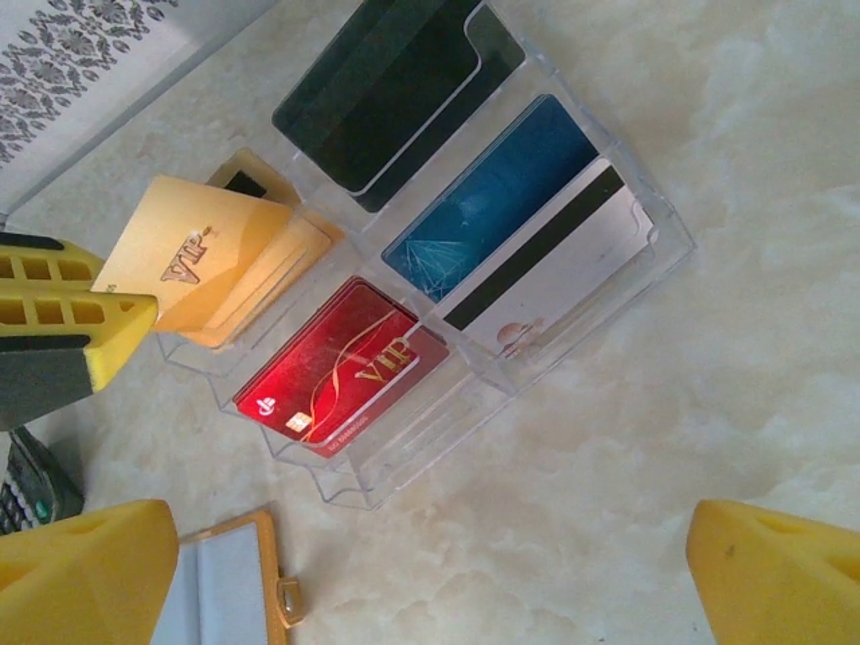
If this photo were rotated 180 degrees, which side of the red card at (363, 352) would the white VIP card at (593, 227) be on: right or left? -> left
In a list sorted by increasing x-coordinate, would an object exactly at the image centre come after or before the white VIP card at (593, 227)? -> before
